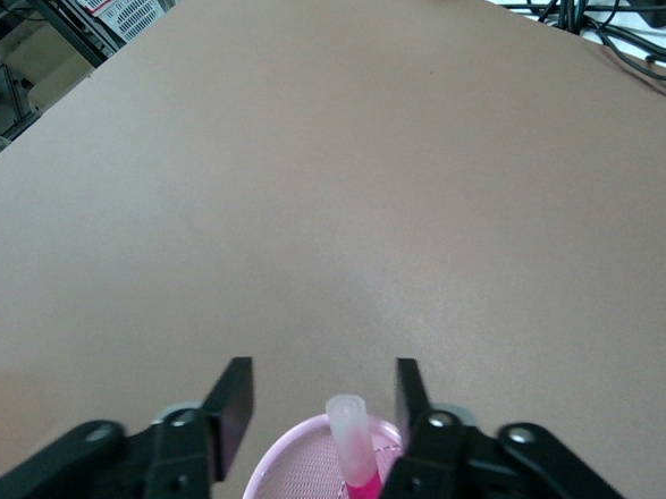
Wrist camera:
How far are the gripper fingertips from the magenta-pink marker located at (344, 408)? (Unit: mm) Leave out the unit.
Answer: 11
